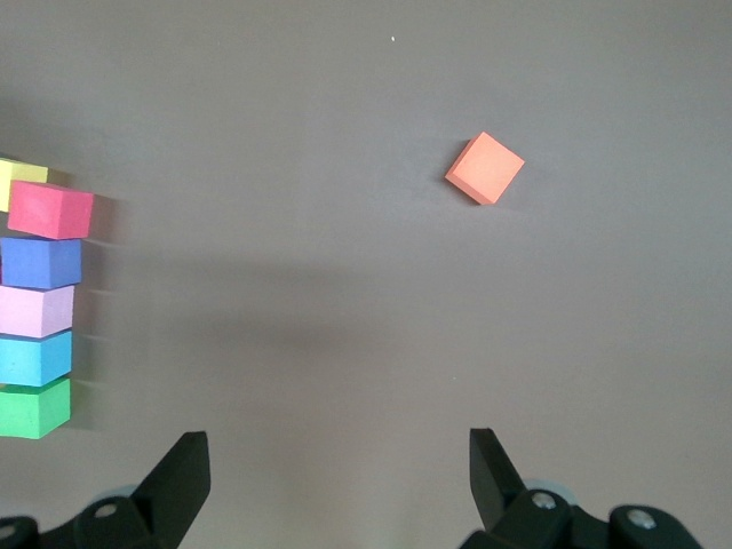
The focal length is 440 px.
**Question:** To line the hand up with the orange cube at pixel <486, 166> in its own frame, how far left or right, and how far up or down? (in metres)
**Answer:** right: 0.15 m, then up: 0.15 m

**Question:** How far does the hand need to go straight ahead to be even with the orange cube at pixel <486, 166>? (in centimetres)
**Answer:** 37 cm

